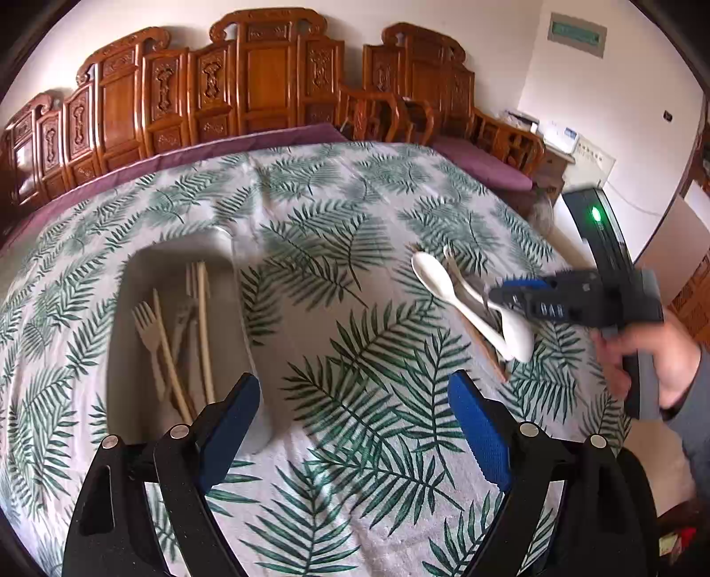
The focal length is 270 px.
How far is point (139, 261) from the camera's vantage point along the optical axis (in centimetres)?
21.6

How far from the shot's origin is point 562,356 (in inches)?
10.25

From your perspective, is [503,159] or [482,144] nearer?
[503,159]

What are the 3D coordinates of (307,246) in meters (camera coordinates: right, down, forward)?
(-0.057, -0.068, 0.324)

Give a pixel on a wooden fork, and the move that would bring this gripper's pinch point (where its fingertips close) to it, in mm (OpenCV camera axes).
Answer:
[144,320], offset (-204, -17, 78)

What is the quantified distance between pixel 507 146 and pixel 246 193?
1.338 meters

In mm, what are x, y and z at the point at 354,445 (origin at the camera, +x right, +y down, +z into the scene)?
(0, 108, 186)

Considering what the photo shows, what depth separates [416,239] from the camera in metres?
0.361

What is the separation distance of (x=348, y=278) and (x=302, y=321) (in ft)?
0.244

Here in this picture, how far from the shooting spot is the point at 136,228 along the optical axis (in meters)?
0.320

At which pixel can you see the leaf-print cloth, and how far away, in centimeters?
[337,231], 35.0 centimeters

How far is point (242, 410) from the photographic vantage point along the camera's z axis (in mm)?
94

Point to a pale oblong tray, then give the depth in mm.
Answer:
(226, 331), 232 mm

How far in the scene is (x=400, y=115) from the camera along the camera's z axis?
25.46 inches

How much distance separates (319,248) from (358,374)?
0.166m

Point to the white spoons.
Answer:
(428, 273)

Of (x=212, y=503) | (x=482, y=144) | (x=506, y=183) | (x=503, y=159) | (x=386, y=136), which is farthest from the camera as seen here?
(x=482, y=144)

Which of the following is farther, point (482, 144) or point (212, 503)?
point (482, 144)

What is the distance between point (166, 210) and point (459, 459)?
0.513 m

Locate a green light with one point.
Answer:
(596, 218)

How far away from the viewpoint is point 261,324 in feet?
0.803

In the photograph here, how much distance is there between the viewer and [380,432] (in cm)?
19.5
